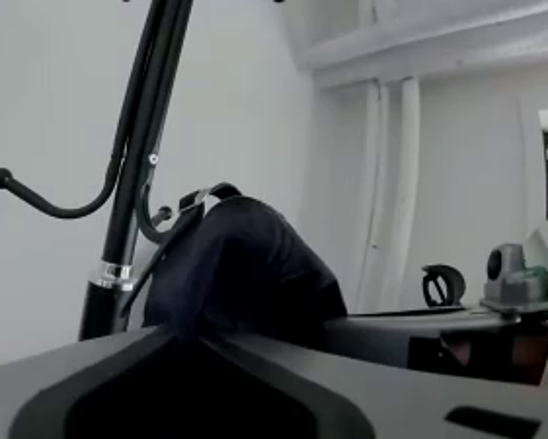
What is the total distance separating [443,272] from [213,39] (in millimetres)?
1233

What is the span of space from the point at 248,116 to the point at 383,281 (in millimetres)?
996

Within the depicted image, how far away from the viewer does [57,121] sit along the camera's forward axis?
2.156ft

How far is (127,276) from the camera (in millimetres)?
268

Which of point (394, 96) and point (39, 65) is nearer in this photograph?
point (39, 65)

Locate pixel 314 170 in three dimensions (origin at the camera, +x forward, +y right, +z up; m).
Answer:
(1.691, 0.235, 0.270)

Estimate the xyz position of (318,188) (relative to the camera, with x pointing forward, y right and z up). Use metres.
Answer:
(1.734, 0.260, 0.176)

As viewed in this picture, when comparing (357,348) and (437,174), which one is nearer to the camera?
(357,348)

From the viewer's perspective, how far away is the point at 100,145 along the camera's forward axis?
76.8 centimetres

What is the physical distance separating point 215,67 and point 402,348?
1.193 meters

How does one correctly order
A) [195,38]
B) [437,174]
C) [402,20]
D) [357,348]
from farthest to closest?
[437,174]
[402,20]
[195,38]
[357,348]

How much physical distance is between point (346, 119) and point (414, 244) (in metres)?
0.816

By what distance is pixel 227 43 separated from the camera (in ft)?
3.661

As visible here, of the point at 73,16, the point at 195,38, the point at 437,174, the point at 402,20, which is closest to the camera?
the point at 73,16

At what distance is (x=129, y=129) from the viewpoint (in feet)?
0.833

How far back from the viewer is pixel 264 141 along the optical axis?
4.399ft

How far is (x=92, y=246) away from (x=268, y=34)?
126.3 centimetres

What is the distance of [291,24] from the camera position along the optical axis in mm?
1444

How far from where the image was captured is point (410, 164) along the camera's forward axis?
1.454m

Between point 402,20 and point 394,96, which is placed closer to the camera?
point 402,20

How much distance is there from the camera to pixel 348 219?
1.684m

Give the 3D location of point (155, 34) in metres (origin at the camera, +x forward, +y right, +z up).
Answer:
(0.259, -0.117, 0.200)

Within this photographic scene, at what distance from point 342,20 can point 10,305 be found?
228.1 cm
